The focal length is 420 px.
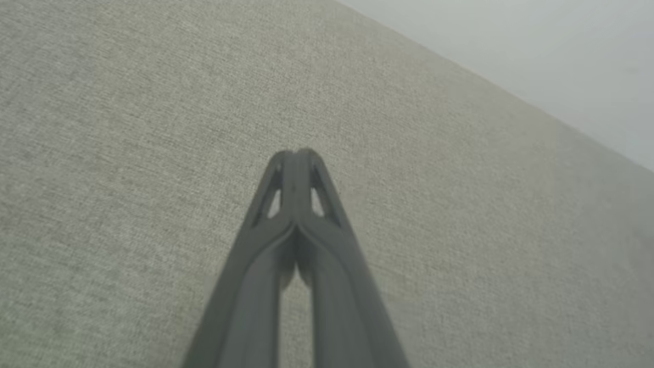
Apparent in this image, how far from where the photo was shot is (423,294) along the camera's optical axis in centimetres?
22.4

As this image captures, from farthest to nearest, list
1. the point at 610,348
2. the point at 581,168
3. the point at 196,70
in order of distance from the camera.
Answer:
the point at 581,168, the point at 610,348, the point at 196,70

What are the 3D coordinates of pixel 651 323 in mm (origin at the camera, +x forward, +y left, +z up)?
(309, -228, -98)

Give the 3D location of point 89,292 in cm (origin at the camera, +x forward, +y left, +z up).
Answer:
(15.2, 8.6, -3.9)

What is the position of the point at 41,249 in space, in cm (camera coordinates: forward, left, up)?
(15.1, 10.5, -2.4)

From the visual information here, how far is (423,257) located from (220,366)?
19.2 centimetres

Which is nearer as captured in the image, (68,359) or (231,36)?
(68,359)

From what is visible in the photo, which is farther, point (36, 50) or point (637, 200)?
point (637, 200)

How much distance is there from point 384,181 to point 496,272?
0.085 m

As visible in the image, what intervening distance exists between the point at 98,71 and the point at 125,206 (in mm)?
81

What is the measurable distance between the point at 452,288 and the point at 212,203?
135mm

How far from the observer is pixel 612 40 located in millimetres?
617

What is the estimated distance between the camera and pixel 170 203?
7.23 inches

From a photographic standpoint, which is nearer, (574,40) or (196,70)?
(196,70)

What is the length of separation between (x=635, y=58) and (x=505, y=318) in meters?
0.607

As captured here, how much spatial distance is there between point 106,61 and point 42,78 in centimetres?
3.3

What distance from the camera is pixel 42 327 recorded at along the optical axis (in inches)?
5.51

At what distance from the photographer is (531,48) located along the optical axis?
63.6cm

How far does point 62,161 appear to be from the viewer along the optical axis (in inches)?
6.72

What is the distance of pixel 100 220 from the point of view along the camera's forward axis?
166 mm

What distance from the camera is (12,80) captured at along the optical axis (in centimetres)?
17.9

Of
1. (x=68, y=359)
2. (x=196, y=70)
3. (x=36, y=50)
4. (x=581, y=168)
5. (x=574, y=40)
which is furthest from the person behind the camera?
(x=574, y=40)

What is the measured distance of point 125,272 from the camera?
161 millimetres
